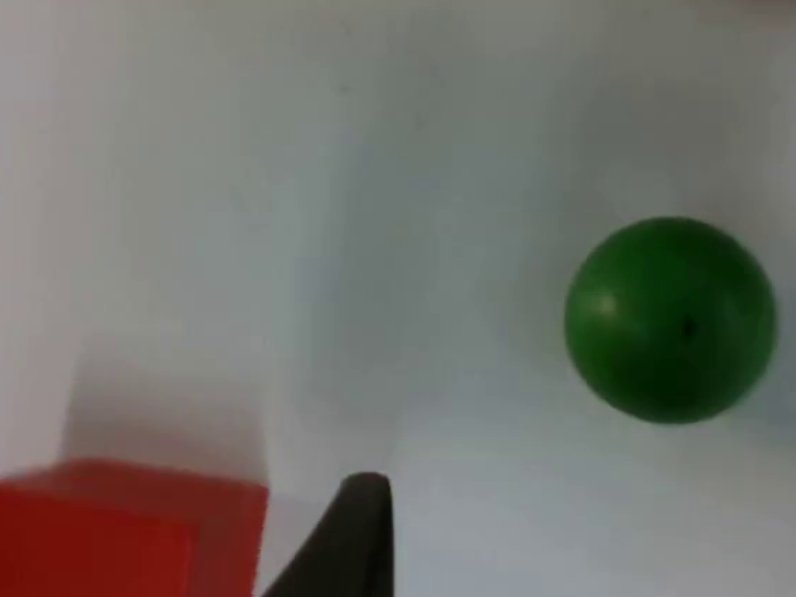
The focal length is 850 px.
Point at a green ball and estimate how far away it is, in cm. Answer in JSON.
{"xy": [671, 320], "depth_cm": 17.7}
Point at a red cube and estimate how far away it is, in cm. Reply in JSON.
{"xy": [121, 540], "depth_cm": 17.2}
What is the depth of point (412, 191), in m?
0.221
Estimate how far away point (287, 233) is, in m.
0.222
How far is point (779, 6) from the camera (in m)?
0.217
